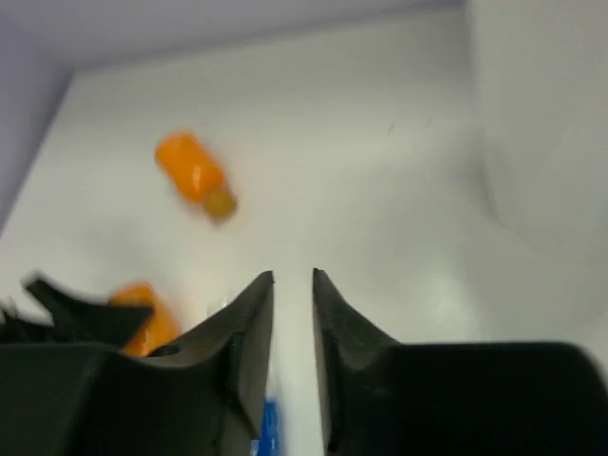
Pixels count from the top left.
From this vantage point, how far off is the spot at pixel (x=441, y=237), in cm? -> 38.0 centimetres.
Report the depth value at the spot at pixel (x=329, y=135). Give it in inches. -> 18.8 inches.
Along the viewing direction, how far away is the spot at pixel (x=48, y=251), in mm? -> 579 millimetres.
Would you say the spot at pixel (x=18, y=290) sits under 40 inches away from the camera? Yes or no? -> Yes.
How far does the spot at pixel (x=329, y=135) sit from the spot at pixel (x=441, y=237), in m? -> 0.194 metres.
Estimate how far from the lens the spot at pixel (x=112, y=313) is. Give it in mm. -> 365 millimetres.
